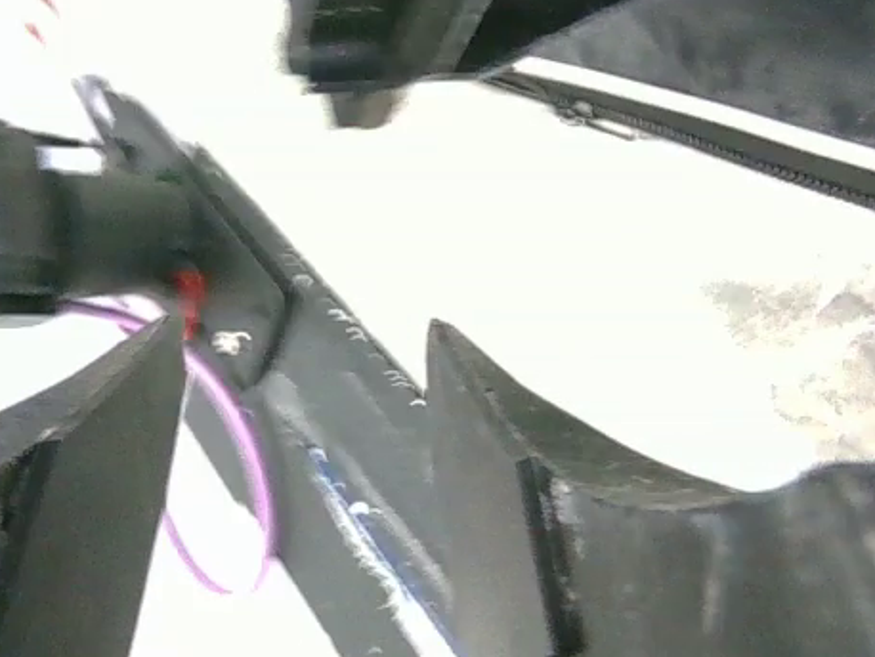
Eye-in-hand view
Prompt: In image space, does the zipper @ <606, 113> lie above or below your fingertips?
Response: above

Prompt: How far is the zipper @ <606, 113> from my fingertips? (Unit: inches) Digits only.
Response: 4.5

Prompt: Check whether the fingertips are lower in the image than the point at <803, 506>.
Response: no

